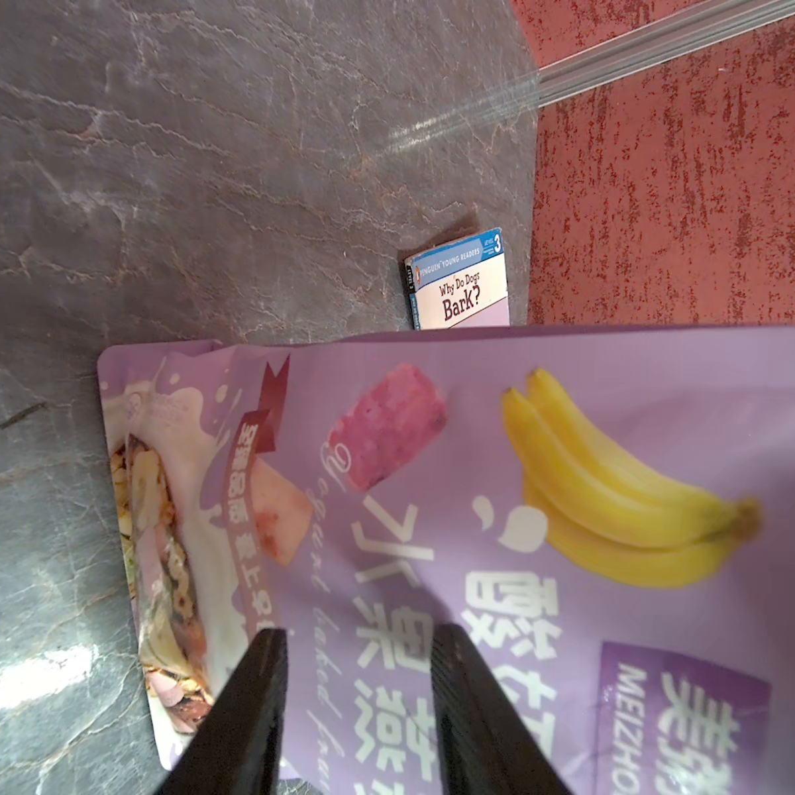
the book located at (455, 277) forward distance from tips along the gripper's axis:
323 millimetres
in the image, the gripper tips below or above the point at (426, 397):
below
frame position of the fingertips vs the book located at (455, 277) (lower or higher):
lower
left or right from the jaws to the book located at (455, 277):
right
